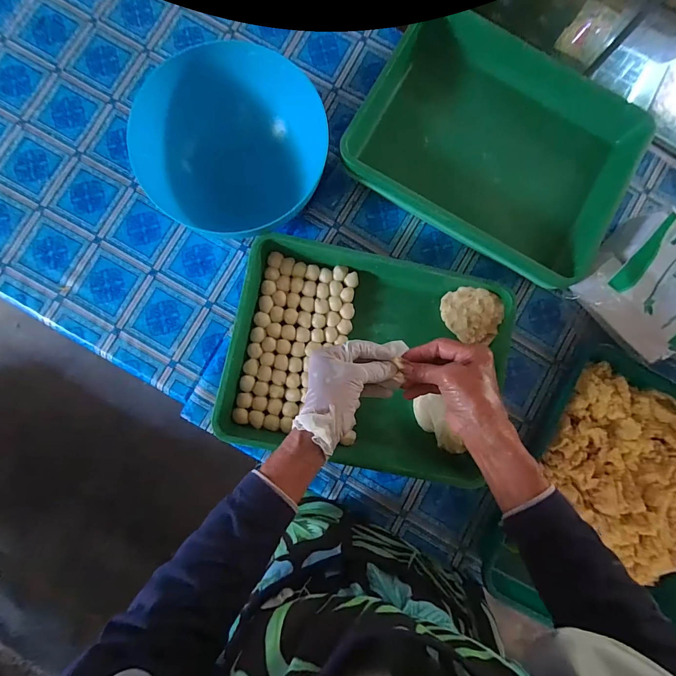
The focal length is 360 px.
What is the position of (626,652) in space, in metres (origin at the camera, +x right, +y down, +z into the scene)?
(0.194, 0.212, 0.241)

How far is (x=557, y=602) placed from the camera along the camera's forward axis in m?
0.307

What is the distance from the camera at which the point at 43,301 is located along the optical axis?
0.512 metres

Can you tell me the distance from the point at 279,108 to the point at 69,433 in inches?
50.59

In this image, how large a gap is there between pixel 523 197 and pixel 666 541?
0.487m

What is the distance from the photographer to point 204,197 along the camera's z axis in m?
0.491

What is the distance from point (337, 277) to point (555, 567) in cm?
38.4

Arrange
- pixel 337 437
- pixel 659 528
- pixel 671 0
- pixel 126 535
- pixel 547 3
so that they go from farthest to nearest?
1. pixel 126 535
2. pixel 547 3
3. pixel 671 0
4. pixel 659 528
5. pixel 337 437

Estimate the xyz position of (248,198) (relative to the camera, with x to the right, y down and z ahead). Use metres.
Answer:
(-0.126, -0.195, 0.502)

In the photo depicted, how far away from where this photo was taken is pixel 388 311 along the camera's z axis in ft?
1.640

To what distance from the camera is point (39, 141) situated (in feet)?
1.717

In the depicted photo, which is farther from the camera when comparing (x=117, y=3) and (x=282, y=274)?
(x=117, y=3)

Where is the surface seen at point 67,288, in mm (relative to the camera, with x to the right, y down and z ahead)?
(-389, -71, 515)

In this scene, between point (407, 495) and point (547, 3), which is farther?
point (547, 3)

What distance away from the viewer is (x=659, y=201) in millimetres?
542

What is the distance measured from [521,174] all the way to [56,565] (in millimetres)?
1603

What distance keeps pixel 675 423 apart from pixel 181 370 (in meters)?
0.677

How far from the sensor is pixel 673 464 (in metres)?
0.471

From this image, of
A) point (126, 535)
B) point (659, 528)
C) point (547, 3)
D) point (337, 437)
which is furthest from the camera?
point (126, 535)

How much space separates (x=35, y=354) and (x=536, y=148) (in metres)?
1.514

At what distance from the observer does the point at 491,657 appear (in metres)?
0.224

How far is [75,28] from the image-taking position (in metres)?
0.542

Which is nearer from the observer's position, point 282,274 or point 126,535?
point 282,274
